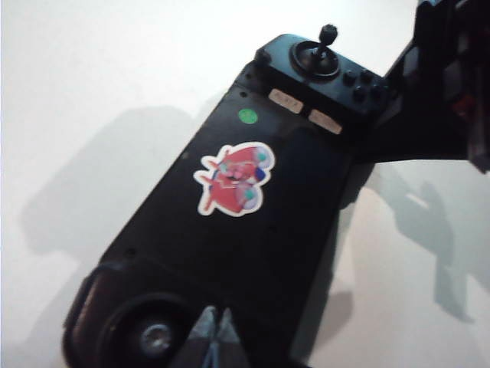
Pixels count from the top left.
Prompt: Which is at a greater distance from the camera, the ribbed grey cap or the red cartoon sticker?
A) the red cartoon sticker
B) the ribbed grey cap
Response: B) the ribbed grey cap

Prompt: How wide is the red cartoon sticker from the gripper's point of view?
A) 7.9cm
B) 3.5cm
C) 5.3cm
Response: B) 3.5cm

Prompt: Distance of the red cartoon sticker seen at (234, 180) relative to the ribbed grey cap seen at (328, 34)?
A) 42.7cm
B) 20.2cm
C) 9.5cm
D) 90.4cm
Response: C) 9.5cm

